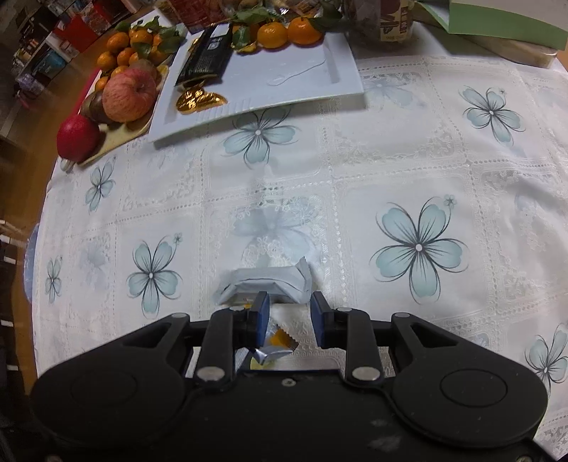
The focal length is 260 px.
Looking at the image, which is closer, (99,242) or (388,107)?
(388,107)

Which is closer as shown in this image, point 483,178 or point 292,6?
point 483,178

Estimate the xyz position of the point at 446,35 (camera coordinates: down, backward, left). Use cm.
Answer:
(-27.1, -24.0, -21.5)

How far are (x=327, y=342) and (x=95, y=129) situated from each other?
1.451 feet

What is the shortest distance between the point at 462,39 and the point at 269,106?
11.59 inches

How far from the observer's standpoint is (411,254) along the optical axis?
0.636 ft

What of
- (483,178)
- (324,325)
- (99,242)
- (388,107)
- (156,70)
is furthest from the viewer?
(156,70)

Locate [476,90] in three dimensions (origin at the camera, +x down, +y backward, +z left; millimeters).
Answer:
(-160, -211, -210)

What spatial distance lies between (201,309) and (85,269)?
0.205 meters

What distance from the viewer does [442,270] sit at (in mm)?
184

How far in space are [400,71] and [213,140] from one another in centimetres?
22.4

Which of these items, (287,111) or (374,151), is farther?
(287,111)

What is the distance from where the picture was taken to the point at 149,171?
28.5cm

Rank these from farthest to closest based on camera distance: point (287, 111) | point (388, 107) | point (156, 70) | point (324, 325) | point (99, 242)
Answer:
point (156, 70), point (99, 242), point (287, 111), point (388, 107), point (324, 325)

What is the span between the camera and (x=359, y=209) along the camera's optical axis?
0.214m

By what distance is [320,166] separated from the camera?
0.231m

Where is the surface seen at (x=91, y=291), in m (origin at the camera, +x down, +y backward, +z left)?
(0.076, -0.266, 0.258)

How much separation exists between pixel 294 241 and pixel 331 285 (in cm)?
4.7

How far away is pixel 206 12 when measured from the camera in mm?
303

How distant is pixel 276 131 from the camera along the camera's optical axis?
25.3cm

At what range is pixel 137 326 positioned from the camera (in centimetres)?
23.7

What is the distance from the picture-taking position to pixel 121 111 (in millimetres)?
269

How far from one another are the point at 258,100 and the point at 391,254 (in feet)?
0.636
